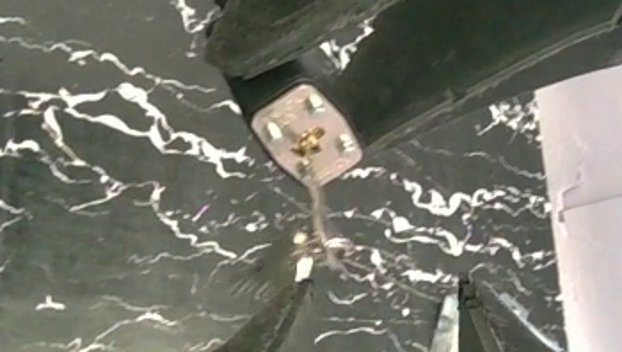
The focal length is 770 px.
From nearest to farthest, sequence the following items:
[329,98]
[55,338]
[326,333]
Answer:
[329,98]
[55,338]
[326,333]

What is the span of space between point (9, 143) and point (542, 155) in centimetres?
60.5

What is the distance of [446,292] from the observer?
28.42 inches

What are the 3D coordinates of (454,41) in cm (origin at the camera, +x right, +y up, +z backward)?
(3.4, 3.1, -17.9)

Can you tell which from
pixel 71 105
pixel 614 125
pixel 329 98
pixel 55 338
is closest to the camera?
pixel 329 98

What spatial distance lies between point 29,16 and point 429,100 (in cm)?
42.1

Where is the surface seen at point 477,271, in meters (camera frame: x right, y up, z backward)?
(0.168, -0.096, -0.760)

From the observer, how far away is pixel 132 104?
0.562 m

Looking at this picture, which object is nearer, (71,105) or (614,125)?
(71,105)

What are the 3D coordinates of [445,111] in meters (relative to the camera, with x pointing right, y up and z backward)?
(0.032, 0.015, -0.178)

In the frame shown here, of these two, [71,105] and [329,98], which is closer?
[329,98]

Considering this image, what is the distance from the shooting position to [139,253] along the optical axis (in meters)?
0.535

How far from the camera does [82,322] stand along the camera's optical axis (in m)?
0.499

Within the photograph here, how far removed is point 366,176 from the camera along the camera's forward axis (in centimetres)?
69.4

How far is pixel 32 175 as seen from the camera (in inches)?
19.83

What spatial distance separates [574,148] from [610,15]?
0.764m

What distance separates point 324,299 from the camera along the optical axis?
0.626m

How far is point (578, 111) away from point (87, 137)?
589 millimetres

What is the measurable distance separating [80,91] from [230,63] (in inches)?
15.91

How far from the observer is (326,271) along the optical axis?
63.6cm

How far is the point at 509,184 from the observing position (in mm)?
832

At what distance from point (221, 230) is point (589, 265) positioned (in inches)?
18.57
